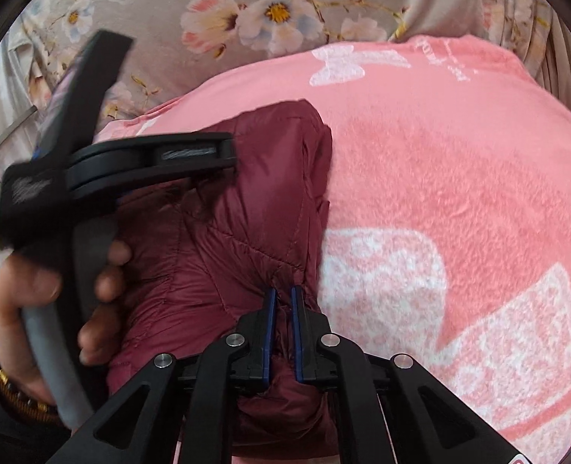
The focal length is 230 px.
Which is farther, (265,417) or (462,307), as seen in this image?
(462,307)

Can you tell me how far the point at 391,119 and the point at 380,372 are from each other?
0.822 ft

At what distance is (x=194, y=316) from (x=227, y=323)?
2.0 cm

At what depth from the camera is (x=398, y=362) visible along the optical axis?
0.204 feet

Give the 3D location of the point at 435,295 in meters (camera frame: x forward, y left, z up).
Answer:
(0.109, -0.084, -0.035)

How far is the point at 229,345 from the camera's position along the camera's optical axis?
72 mm

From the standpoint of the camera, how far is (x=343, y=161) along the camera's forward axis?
7.91 inches

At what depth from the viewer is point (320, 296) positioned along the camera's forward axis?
134 mm

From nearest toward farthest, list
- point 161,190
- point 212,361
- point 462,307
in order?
1. point 212,361
2. point 462,307
3. point 161,190

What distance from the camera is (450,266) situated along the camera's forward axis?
114 mm

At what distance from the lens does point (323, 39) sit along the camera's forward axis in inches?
18.37

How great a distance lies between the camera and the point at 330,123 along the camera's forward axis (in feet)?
0.834

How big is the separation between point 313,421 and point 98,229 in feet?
0.446

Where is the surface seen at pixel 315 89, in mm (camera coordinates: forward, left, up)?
(337, -48, 235)

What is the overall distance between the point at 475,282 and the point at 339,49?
1.948 feet

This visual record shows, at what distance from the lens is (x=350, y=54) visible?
1.354ft

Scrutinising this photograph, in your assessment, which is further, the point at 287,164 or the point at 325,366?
the point at 287,164

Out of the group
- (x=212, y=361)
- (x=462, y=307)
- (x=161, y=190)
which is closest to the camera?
(x=212, y=361)

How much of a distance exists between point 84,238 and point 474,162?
0.924 feet

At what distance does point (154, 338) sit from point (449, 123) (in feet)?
1.069

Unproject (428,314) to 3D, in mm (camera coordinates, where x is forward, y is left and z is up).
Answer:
(104, -77, -44)

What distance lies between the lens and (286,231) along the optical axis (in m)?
0.126
